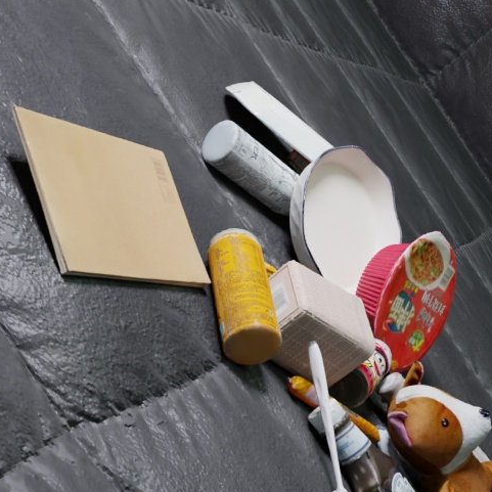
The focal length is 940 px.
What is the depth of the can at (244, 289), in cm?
95.0
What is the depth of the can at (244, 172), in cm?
118.5
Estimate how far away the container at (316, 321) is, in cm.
101.0
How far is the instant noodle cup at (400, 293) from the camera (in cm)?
124.9
